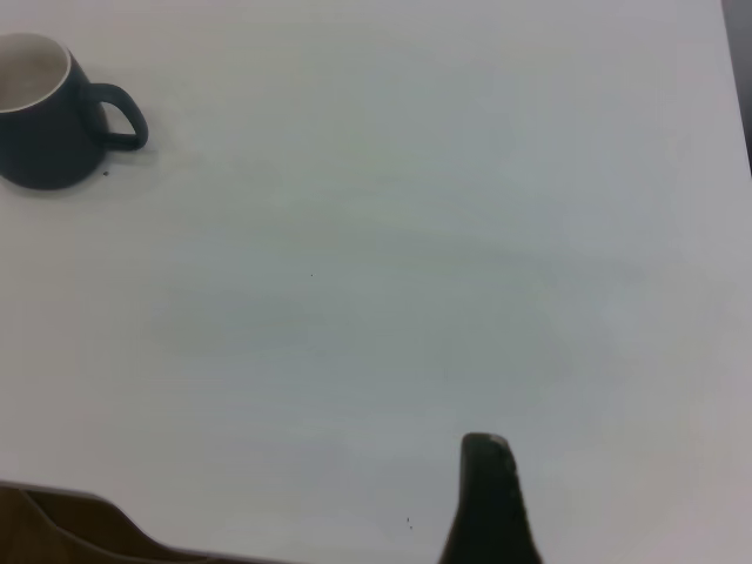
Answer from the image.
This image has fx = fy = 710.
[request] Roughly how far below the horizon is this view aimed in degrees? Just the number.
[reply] 60
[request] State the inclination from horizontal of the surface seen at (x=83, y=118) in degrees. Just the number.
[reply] 87
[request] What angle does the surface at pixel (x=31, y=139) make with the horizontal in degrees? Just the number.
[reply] 87
